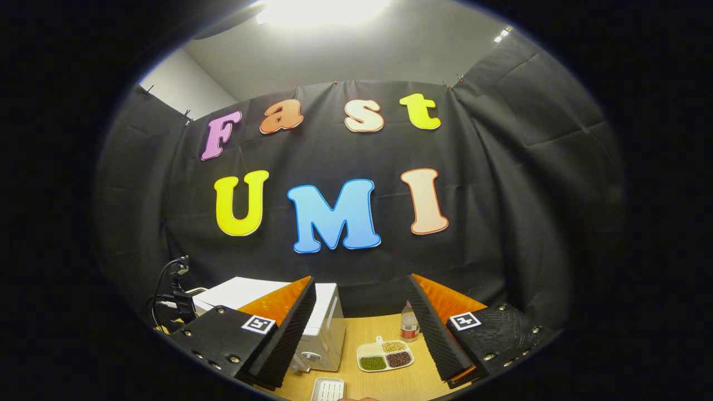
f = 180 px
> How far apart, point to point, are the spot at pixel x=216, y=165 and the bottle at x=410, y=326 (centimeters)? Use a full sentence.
Measured point to point, the spot at pixel x=216, y=165 and the bottle at x=410, y=326 are 110.9 cm apart.
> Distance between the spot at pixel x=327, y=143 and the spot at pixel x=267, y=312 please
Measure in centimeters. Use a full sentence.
The distance from the spot at pixel x=327, y=143 to the spot at pixel x=267, y=312 is 72.1 cm.
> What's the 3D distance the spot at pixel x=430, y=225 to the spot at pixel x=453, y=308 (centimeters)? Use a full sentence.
The distance from the spot at pixel x=430, y=225 to the spot at pixel x=453, y=308 is 62.5 cm.
